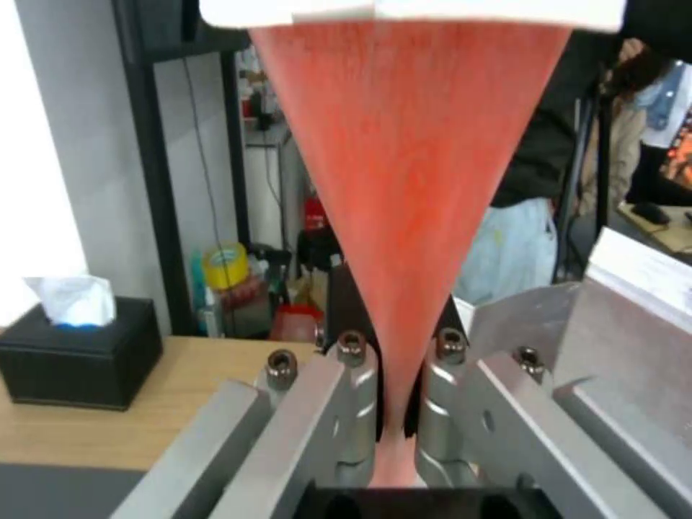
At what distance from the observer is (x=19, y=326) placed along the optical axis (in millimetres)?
575

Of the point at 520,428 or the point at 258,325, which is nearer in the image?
the point at 520,428

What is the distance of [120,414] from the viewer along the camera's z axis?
0.571m

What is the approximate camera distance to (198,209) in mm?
1047

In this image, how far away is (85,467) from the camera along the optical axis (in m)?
0.501

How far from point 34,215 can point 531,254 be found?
3.402 feet

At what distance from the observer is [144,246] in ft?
2.726

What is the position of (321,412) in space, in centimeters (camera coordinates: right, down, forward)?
(-0.5, 2.4, 7.3)

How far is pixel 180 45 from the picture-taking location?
23.56 inches

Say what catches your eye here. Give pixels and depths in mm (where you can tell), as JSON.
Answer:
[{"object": "red cup", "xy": [404, 181]}, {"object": "black tissue box", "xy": [75, 354], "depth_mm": 535}]

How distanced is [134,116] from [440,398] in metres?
0.778

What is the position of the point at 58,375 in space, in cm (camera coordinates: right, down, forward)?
(-45.8, 13.8, 54.6)

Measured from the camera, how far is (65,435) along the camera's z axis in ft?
1.770

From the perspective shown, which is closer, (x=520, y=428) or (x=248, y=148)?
(x=520, y=428)

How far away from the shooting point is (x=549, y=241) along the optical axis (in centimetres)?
82.9

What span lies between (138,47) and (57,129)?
21.7cm

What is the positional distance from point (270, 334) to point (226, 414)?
0.957m

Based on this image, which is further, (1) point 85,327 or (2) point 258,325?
(2) point 258,325
